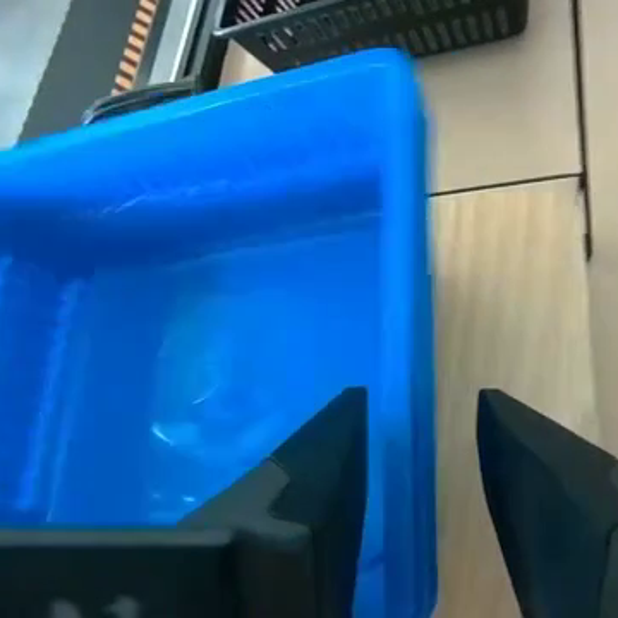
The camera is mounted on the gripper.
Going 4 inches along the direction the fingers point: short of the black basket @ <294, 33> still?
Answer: yes
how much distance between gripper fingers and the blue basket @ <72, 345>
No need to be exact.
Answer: 6 inches
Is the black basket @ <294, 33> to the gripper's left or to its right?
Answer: left
